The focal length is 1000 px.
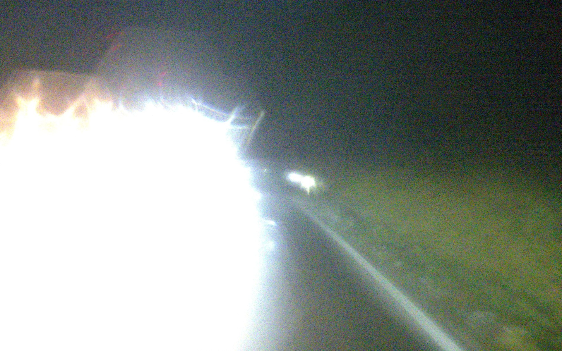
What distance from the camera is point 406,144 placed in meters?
37.8

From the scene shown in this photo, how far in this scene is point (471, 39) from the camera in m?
27.5

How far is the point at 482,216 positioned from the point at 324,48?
50.2 metres

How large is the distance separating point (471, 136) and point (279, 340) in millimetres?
20306

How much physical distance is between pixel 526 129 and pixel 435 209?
3870 millimetres

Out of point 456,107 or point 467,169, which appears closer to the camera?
point 467,169

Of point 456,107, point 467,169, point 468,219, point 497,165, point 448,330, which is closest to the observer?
point 448,330

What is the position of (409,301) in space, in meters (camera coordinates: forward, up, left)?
(10.86, -1.40, -1.41)

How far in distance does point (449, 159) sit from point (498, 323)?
17.4m

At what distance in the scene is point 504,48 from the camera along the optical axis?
22080mm

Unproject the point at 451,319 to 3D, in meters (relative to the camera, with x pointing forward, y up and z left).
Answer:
(9.63, -1.41, -1.66)

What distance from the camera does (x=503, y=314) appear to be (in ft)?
32.4

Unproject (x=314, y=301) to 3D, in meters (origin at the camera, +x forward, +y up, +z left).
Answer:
(10.56, -1.36, -0.37)

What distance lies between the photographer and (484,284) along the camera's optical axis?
40.7 feet

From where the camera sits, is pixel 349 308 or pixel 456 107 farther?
pixel 456 107

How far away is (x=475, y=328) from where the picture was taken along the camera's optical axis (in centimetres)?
911

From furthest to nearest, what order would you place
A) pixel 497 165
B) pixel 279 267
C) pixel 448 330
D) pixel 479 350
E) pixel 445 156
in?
1. pixel 445 156
2. pixel 497 165
3. pixel 279 267
4. pixel 448 330
5. pixel 479 350

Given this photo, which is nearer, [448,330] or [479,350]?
[479,350]

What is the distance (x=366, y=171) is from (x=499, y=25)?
14.4 meters

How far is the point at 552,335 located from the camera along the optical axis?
867 cm

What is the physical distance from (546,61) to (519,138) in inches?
82.3

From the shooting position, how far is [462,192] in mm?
22782

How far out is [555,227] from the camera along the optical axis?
49.4ft
